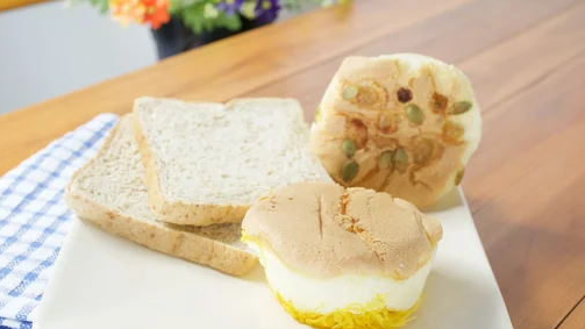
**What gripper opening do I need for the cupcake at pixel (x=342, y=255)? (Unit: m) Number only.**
0.089

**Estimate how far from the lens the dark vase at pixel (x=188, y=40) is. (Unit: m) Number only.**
0.925

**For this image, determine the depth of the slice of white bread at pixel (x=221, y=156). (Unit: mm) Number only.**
600

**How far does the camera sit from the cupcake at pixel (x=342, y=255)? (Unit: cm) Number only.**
44.7

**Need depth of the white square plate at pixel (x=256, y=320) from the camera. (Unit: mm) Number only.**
465

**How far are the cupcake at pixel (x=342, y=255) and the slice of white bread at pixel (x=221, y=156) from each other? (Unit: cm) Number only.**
17.0

